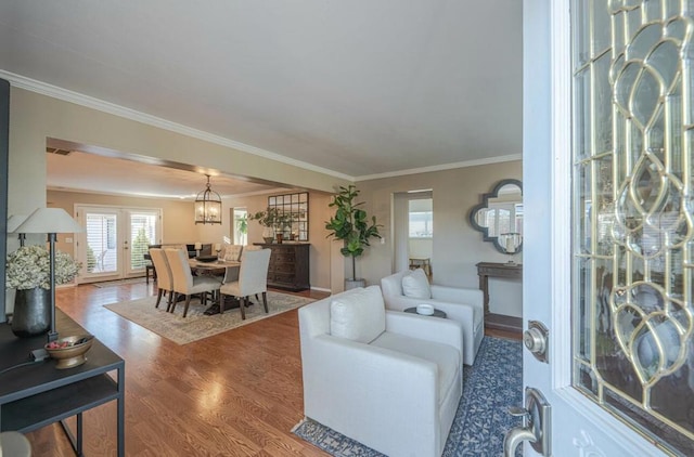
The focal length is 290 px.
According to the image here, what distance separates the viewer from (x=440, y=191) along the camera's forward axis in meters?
4.84

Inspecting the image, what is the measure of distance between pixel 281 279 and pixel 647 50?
6.47 m

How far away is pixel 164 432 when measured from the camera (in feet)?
6.27

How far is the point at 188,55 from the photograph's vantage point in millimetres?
1818

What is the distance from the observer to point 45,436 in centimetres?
191

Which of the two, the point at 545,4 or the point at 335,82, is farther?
the point at 335,82

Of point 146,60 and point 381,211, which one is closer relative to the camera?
point 146,60

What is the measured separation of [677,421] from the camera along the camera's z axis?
411mm

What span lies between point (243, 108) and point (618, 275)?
108 inches

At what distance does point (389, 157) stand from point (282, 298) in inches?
131

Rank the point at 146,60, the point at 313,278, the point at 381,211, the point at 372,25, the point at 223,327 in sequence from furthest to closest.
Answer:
the point at 313,278 → the point at 381,211 → the point at 223,327 → the point at 146,60 → the point at 372,25

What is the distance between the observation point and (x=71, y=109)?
233 centimetres

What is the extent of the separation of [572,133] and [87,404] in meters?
2.18

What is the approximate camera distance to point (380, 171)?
532cm

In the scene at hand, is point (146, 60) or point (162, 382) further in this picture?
point (162, 382)

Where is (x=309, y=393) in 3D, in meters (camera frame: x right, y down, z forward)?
(-0.26, 1.13, 1.98)

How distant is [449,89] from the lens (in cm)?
227

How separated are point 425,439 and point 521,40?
90.8 inches

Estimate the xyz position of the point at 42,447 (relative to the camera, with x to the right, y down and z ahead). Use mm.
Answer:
(-1909, 1378, 1810)

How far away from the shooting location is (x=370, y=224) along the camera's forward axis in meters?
5.64

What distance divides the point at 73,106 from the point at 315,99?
1.95 meters

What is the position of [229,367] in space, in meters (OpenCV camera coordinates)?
(-1.14, 1.35, 2.80)

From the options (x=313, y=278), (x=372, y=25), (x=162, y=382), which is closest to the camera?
(x=372, y=25)
